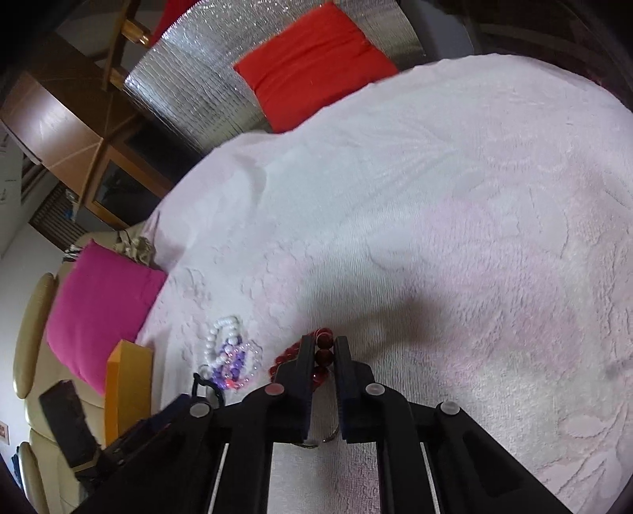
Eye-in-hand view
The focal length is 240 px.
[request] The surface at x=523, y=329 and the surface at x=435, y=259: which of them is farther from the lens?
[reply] the surface at x=435, y=259
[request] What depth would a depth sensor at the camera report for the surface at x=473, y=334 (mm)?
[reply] 114 mm
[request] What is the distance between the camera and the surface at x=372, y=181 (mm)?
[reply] 217 mm
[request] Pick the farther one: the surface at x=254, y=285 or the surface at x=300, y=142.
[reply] the surface at x=300, y=142
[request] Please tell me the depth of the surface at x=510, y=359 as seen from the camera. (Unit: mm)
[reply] 94 mm
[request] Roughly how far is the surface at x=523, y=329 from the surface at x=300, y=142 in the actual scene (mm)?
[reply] 432 mm
